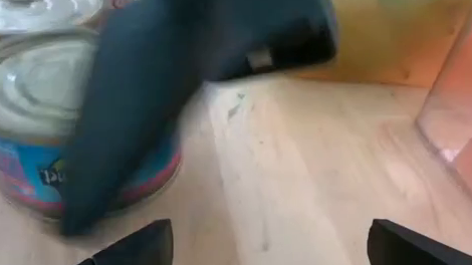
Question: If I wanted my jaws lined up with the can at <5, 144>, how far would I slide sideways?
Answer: left 8.4 cm

